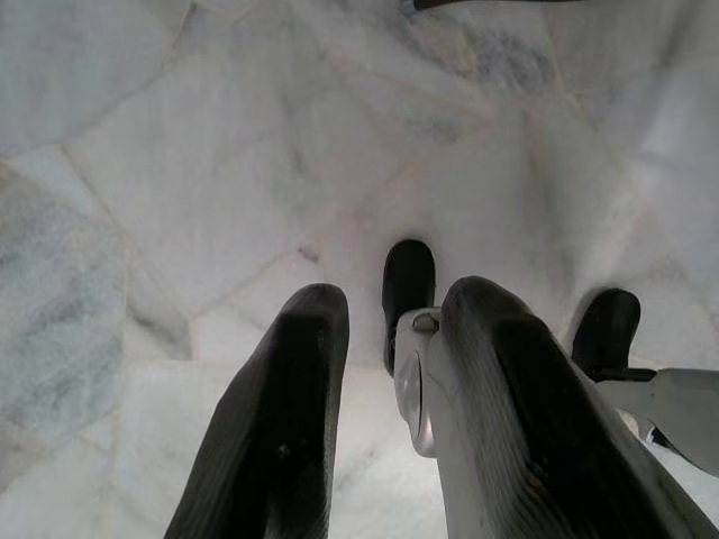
1. What's the camera's distance to the spot at (112, 312)?
67.9 cm
2. Please tell me the depth of the spot at (183, 62) as seen from the camera.
67.1 cm
3. Give me the range from the camera to the spot at (488, 154).
66.2 cm
